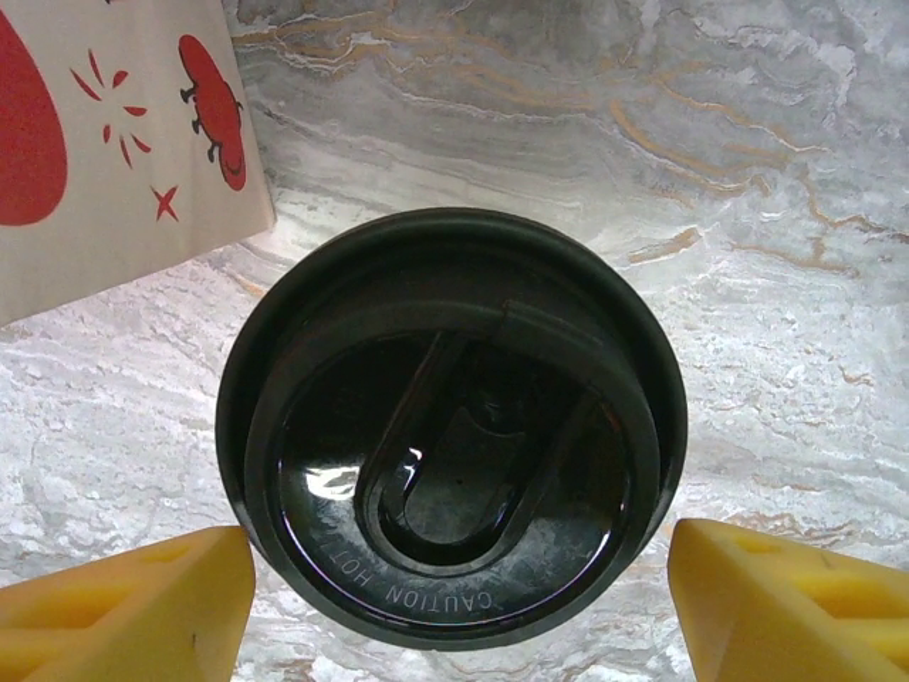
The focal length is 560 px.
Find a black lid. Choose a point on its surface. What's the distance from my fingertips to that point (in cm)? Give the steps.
Where the fingertips would meet: pixel (462, 551), depth ≈ 9.3 cm
Black lid: pixel (449, 426), depth ≈ 8.2 cm
Ahead = object depth - fingertip depth = 8.2 - 9.3 = -1.1 cm
Right of the fingertips ≈ -0.2 cm
Down from the fingertips ≈ -2.3 cm
Total distance = sqrt(ahead^2 + right^2 + down^2) = sqrt((-1.1)^2 + (-0.2)^2 + (-2.3)^2) = 2.6 cm
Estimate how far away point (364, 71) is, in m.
0.168
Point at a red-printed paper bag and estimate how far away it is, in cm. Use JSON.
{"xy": [131, 166], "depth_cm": 10.4}
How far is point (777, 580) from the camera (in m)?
0.069
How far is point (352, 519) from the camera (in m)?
0.087
